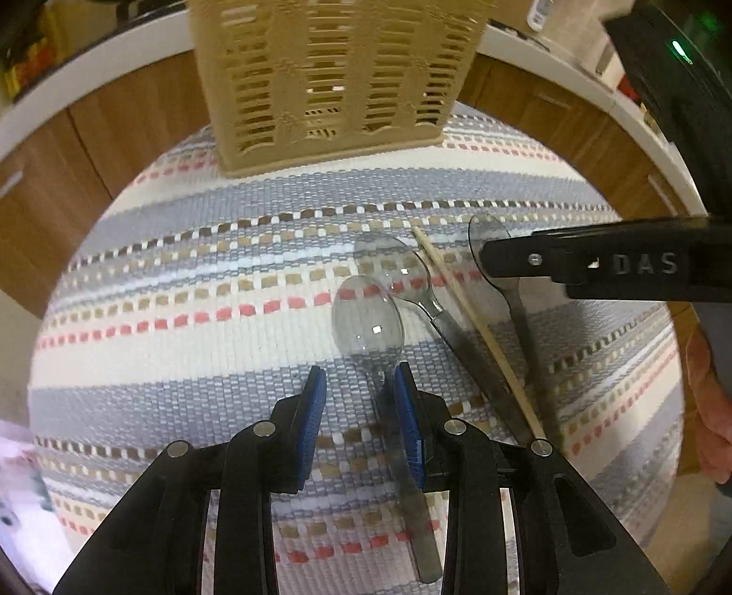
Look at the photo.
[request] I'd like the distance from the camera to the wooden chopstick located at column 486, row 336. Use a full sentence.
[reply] The camera sees the wooden chopstick located at column 486, row 336 at a depth of 149 millimetres.
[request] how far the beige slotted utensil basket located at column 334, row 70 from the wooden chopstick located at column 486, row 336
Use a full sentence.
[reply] The beige slotted utensil basket located at column 334, row 70 and the wooden chopstick located at column 486, row 336 sit about 175 millimetres from each other.
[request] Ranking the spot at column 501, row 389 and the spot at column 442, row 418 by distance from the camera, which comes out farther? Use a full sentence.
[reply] Out of the spot at column 501, row 389 and the spot at column 442, row 418, the one further from the camera is the spot at column 501, row 389.
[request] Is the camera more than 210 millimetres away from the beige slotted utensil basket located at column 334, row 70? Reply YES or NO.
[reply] NO
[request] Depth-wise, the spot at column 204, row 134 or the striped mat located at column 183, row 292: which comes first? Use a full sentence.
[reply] Comparing the spot at column 204, row 134 and the striped mat located at column 183, row 292, the smaller distance from the camera belongs to the striped mat located at column 183, row 292.
